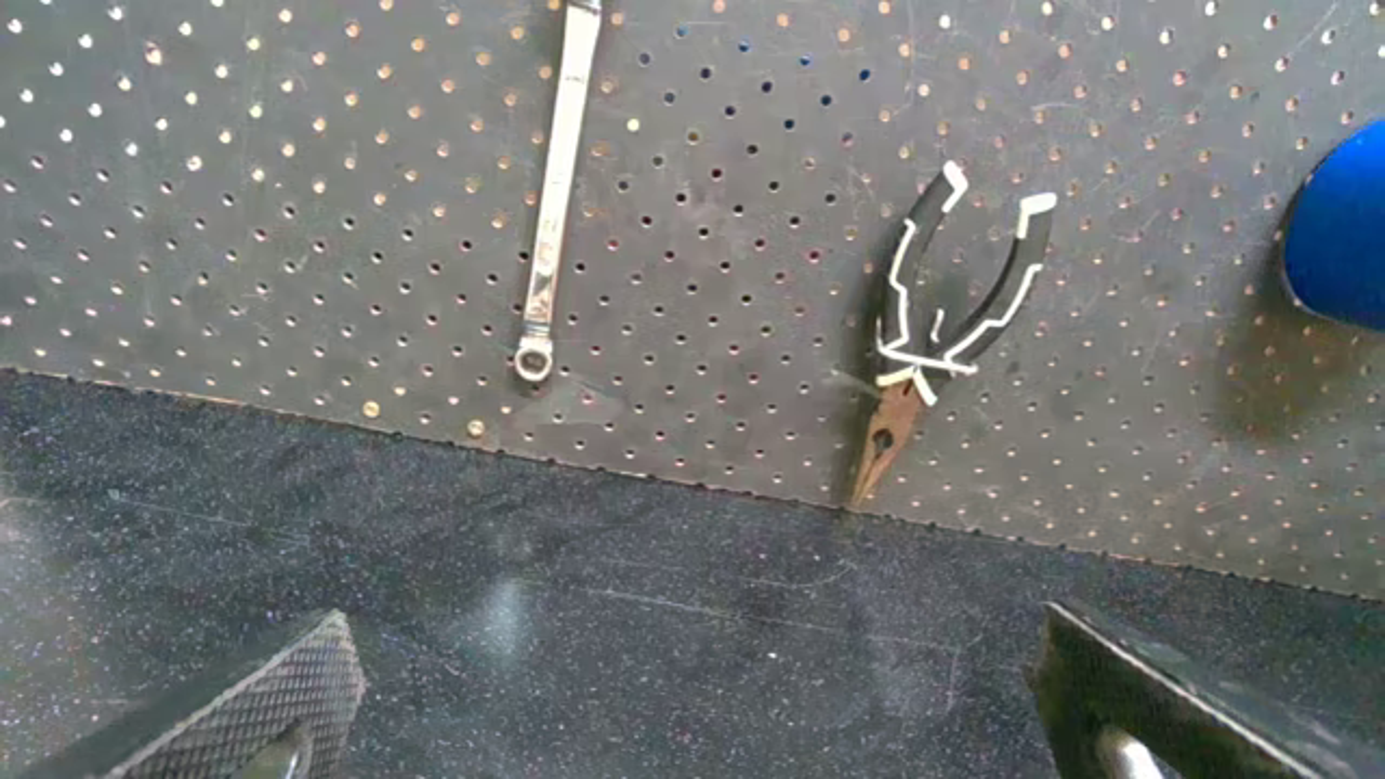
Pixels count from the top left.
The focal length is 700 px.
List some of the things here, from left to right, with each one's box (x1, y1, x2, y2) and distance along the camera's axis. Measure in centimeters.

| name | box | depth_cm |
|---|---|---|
| gray perforated metal board | [0, 0, 1385, 597] | 30.7 |
| silver metal wrench | [515, 0, 602, 383] | 29.1 |
| black handled pliers | [848, 160, 1056, 509] | 33.6 |

